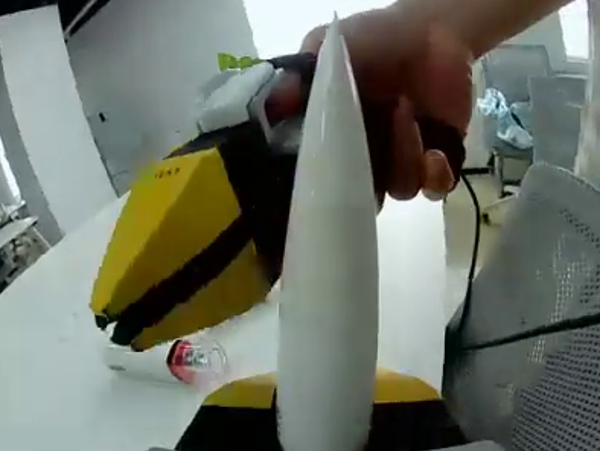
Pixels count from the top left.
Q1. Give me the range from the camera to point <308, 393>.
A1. About 6.3 cm.

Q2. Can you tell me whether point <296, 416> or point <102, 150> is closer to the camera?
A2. Point <296, 416>.

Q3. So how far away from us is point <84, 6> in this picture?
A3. About 228.2 cm.

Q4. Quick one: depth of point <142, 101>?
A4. About 279.7 cm.

